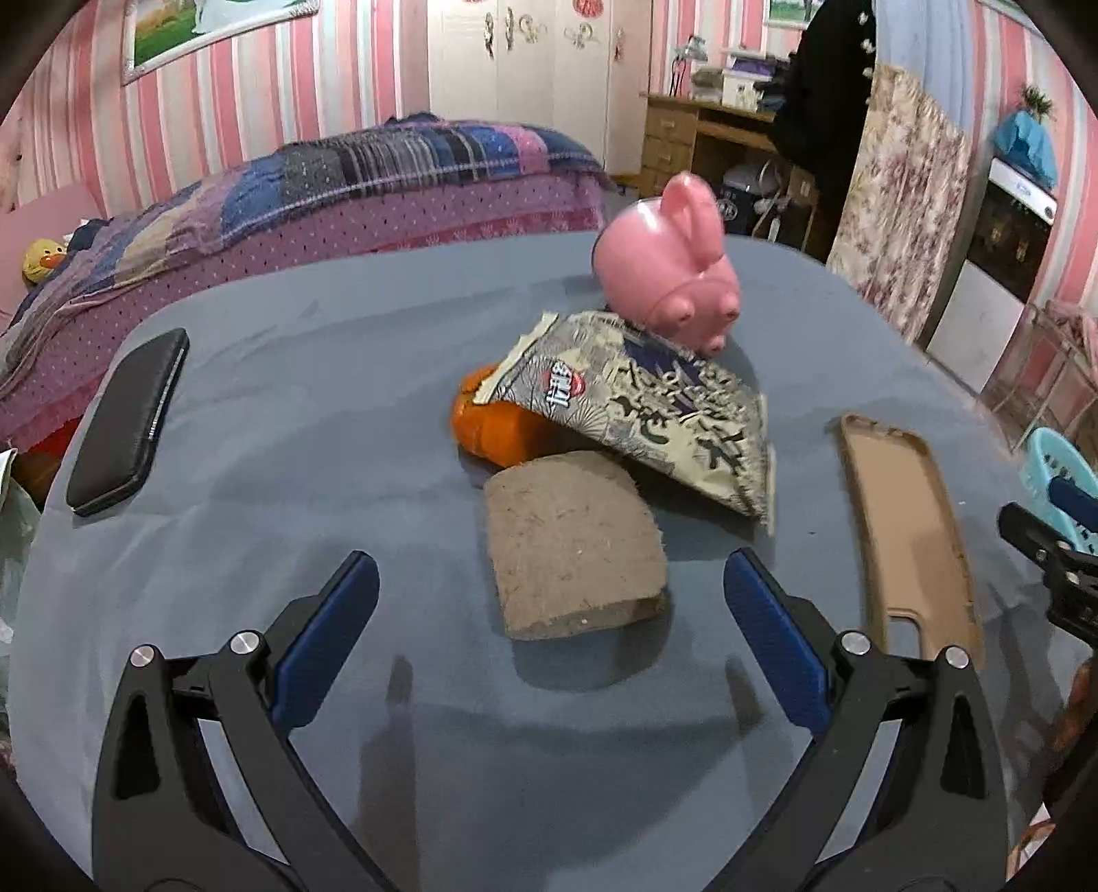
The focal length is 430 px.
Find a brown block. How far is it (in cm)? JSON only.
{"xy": [574, 537], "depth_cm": 12.1}
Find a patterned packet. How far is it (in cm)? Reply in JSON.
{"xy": [665, 407], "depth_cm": 15.5}
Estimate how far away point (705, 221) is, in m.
0.173
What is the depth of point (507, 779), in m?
0.091
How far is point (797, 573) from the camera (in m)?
0.137
